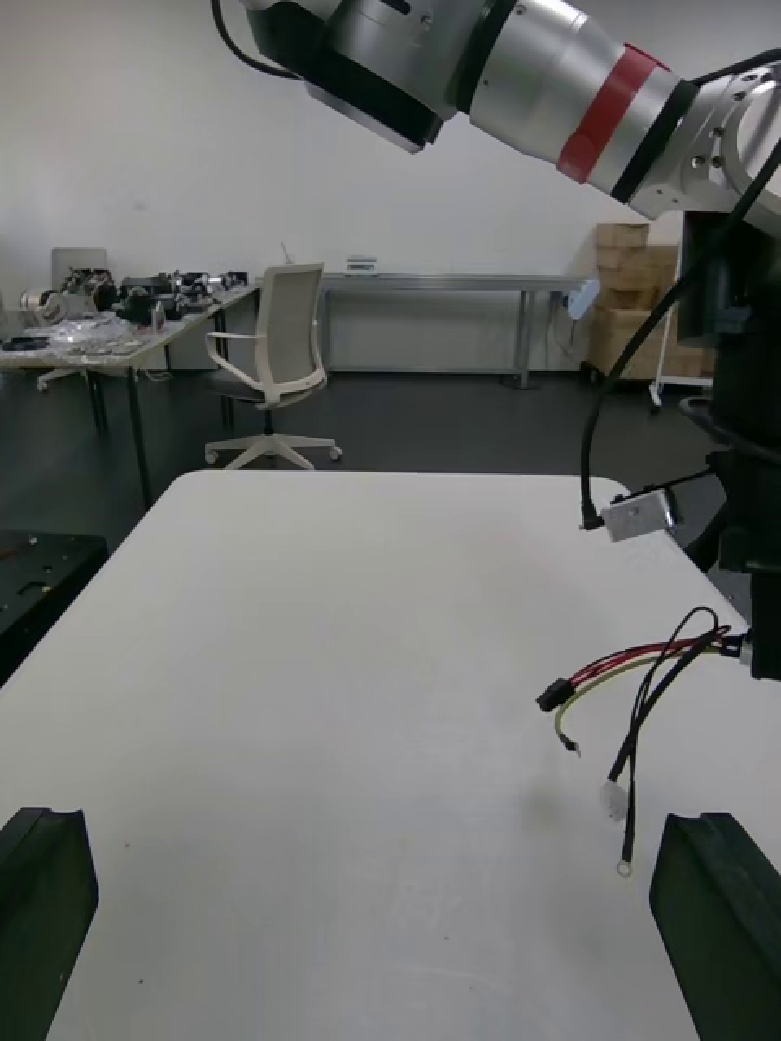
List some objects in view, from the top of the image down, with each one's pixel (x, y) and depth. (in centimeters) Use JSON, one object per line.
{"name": "cardboard box", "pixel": [607, 236], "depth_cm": 461.1}
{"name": "cardboard box", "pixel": [658, 256], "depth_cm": 461.6}
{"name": "cardboard box", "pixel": [620, 257], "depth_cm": 463.0}
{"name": "cardboard box", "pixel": [632, 275], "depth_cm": 467.8}
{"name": "long grey table", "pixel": [529, 288], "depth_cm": 479.9}
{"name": "cardboard box", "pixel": [619, 300], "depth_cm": 479.8}
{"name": "cardboard box", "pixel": [612, 331], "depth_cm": 477.0}
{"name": "cluttered work table", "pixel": [106, 345], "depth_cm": 227.8}
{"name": "white office chair", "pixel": [290, 368], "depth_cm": 286.8}
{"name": "black metal platform", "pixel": [41, 574], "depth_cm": 184.4}
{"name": "cluttered work table", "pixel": [319, 779], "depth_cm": 47.3}

